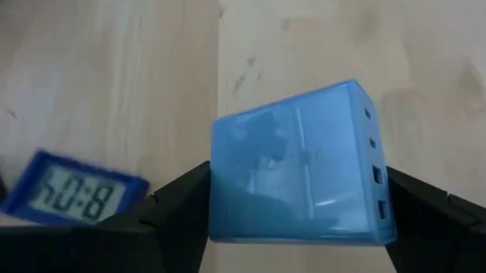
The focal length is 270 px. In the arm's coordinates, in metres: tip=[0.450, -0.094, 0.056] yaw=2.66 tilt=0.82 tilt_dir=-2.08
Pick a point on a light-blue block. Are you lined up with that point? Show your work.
Light-blue block: at (295, 170)
Going straight down, the gripper lands at: (289, 171)
Error right in the picture ≈ -0.003 m
Error up in the picture ≈ -0.008 m
Picture right, in the arm's axes = (cos(yaw), sin(yaw)) = (cos(2.66), sin(2.66)) = (-0.886, 0.463)
Picture up, in the arm's axes = (-sin(yaw), cos(yaw)) = (-0.463, -0.886)
Move = error right × picture right + error up × picture up = -0.003 × (-0.886, 0.463) + (-0.008) × (-0.463, -0.886) = (0.006, 0.006) m
Goal = tip + move = (0.450, -0.094) + (0.006, 0.006) = (0.456, -0.088) m
Distance to move = √(0.006² + 0.006²) = 0.008 m
Lined up (within 0.02 m)? 0.008 < 0.02, so yes
